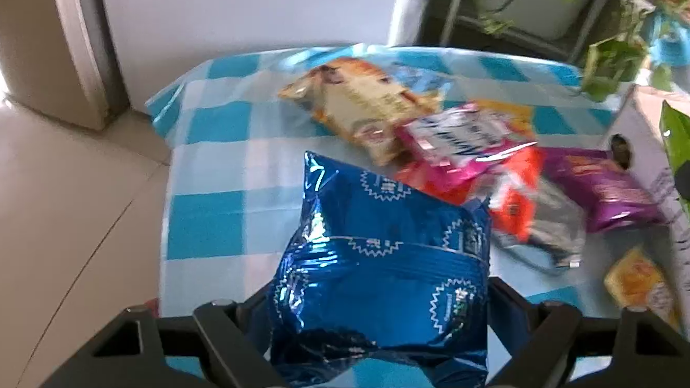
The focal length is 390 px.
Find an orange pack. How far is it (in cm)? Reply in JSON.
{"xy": [507, 196], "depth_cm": 24.3}
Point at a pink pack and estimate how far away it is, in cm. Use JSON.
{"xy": [461, 143], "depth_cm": 25.8}
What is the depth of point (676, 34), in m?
0.421
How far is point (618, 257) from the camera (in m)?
0.280
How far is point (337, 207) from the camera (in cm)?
12.3
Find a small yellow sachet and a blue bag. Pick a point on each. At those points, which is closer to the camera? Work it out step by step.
Small yellow sachet: at (639, 284), depth ≈ 24.7 cm
Blue bag: at (380, 258), depth ≈ 11.3 cm
Depths: 11.3 < 24.7
Closer: blue bag
